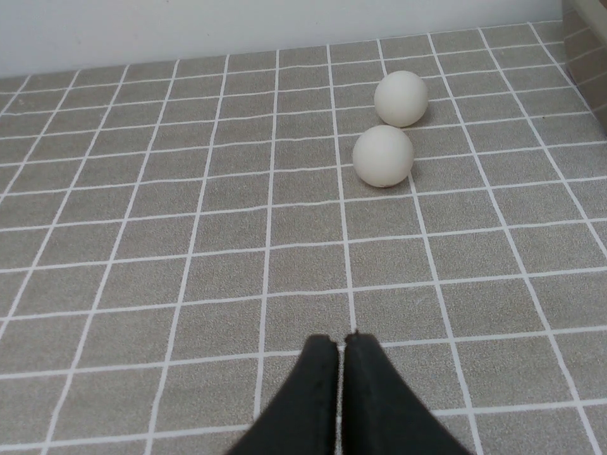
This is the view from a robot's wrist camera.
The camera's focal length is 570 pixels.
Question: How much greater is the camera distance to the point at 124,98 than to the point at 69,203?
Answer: 108 millimeters

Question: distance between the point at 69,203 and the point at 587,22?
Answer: 347 millimeters

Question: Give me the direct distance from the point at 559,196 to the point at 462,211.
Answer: 62 millimeters

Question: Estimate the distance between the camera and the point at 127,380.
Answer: 282 millimeters

